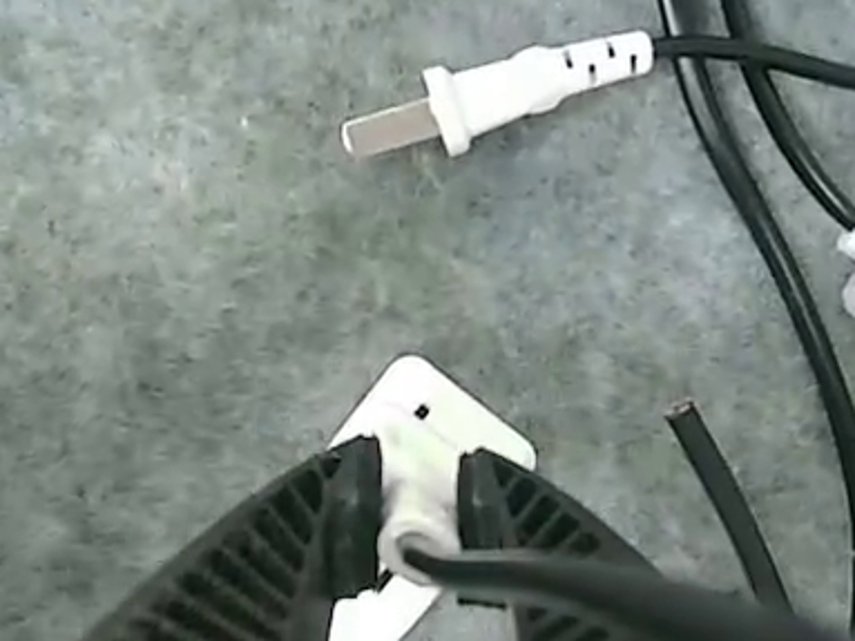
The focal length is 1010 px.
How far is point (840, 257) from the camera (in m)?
0.19
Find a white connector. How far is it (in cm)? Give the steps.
Location: (474, 101)
Opposite edges: (343, 132), (647, 70)
Span in pixels = √((647 − 343)² + (132 − 70)²) = 310 px
True span ≈ 5.8 cm
Distance = focal length × true span / span in pixels = 1010 × 5.8 / 310 = 18.9 cm
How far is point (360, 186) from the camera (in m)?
0.20
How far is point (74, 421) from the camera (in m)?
0.20
